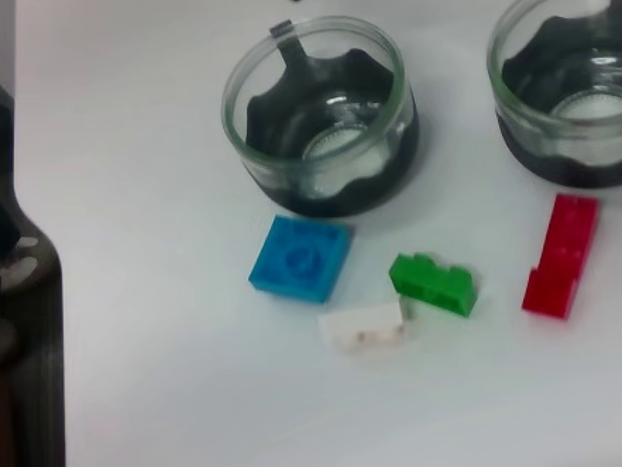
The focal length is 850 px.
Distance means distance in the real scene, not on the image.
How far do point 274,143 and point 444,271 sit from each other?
0.101 m

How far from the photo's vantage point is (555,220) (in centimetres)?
31.3

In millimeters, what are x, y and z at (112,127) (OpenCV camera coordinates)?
(-99, -52, 437)

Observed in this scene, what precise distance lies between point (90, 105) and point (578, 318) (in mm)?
274

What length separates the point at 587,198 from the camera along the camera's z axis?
313mm

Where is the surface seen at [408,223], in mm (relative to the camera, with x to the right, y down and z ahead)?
(40, -4, 348)

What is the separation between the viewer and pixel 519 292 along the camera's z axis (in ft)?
1.036

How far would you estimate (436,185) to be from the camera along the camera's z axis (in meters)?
0.353

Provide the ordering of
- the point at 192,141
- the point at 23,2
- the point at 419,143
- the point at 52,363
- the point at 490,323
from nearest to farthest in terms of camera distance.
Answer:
1. the point at 490,323
2. the point at 419,143
3. the point at 192,141
4. the point at 23,2
5. the point at 52,363

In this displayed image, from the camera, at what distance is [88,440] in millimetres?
347

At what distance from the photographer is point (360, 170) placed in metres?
0.325

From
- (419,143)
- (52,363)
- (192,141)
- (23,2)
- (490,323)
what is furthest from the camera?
(52,363)

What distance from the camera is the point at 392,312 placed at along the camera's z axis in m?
0.312

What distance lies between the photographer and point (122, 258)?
0.391 m

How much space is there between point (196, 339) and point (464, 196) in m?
0.125

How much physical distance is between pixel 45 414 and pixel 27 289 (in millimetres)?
220

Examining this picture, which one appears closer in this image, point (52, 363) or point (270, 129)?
point (270, 129)

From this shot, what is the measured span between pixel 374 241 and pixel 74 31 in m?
0.237

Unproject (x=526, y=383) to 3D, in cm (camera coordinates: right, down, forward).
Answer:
(7.6, 5.3, 29.7)

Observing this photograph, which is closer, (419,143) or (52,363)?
(419,143)

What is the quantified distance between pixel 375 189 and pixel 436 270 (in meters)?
0.045

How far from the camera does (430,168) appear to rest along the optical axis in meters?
0.358

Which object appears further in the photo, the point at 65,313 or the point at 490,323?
the point at 65,313
